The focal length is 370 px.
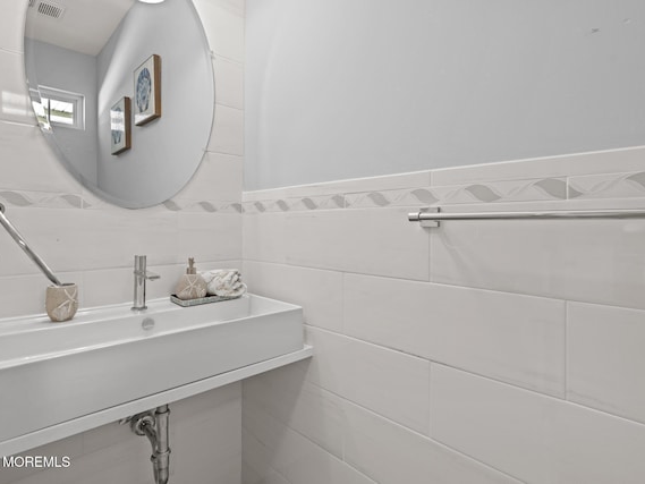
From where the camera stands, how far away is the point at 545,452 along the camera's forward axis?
79 centimetres

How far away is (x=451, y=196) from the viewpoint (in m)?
0.93

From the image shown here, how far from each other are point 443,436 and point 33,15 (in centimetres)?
169

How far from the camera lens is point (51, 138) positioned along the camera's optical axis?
1162mm

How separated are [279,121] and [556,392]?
1207mm

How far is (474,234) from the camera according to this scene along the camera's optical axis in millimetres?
886

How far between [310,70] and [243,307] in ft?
3.00

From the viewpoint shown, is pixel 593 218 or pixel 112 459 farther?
pixel 112 459

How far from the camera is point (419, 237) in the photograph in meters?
0.99

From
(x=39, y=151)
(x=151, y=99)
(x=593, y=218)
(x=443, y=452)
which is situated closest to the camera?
(x=593, y=218)

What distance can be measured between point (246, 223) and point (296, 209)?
1.13 ft

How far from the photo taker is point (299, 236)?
1348 mm

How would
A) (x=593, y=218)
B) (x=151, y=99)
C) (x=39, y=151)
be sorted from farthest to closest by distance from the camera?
(x=151, y=99), (x=39, y=151), (x=593, y=218)

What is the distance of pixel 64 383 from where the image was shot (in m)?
0.83

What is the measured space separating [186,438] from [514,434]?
47.3 inches

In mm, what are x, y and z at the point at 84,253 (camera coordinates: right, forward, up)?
(-779, 1220, -37)

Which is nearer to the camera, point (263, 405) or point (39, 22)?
point (39, 22)

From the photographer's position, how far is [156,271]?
1.39 m

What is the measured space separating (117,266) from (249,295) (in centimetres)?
49

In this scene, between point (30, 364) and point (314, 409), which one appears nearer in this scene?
point (30, 364)

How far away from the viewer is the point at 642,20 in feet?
2.21

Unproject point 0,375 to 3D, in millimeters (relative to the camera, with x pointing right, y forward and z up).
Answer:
(-638, 738, -265)

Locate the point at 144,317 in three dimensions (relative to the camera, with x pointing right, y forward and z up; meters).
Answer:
(-0.59, 1.23, -0.25)
